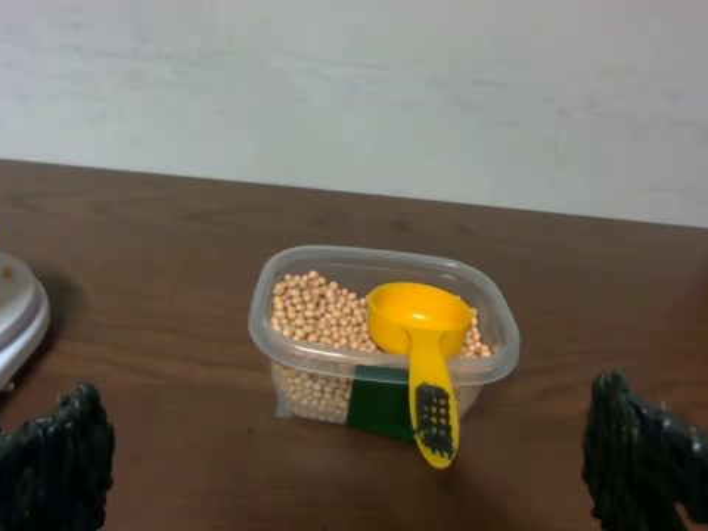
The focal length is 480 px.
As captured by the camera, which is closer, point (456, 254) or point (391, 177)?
point (456, 254)

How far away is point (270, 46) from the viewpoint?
53.3 centimetres

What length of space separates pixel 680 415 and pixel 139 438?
363 millimetres

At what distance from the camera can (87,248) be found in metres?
0.453

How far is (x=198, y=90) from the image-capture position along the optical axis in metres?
0.554

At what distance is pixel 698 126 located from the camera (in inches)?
23.68

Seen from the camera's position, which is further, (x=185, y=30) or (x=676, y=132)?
(x=676, y=132)

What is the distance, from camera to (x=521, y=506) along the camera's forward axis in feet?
0.889

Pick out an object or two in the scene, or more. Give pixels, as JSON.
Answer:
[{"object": "clear plastic container", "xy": [314, 387]}]

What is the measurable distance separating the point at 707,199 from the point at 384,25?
19.34 inches

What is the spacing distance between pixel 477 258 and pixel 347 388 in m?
0.279

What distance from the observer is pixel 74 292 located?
1.289ft

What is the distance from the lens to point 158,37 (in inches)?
20.62

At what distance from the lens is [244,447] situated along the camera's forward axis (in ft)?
0.936

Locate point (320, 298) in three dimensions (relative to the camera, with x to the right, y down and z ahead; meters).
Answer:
(-0.023, 0.023, 0.335)

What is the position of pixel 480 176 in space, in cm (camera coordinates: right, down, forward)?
(16.2, -11.6, 62.3)

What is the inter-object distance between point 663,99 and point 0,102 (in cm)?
79.5

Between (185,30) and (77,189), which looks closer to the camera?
(185,30)
